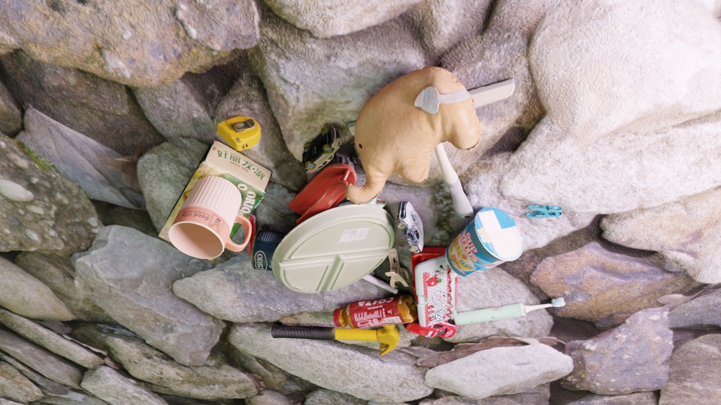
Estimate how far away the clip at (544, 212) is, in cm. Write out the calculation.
Opposite edges: (526, 214), (561, 213)
True size across the view ~ 5.8 cm
Apparent size = sqrt((561 - 526)**2 + (214 - 213)**2) = 35 px
Focal length ~ 520 px
Depth = focal length * true size / apparent size = 520 * 5.8 / 35 = 86.2 cm
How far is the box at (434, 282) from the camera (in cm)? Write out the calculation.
Opposite edges: (432, 247), (438, 323)
True size across the view ~ 14.8 cm
Apparent size = sqrt((438 - 432)**2 + (323 - 247)**2) = 76 px
Depth = focal length * true size / apparent size = 520 * 14.8 / 76 = 101.3 cm
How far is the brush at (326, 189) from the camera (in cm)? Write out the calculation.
Opposite edges: (353, 165), (296, 223)
True size across the view ~ 13.3 cm
Apparent size = sqrt((353 - 296)**2 + (223 - 165)**2) = 81 px
Depth = focal length * true size / apparent size = 520 * 13.3 / 81 = 85.4 cm
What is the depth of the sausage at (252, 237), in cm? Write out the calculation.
Opposite edges: (252, 213), (251, 256)
True size across the view ~ 8.1 cm
Apparent size = sqrt((252 - 251)**2 + (256 - 213)**2) = 43 px
Depth = focal length * true size / apparent size = 520 * 8.1 / 43 = 98.0 cm
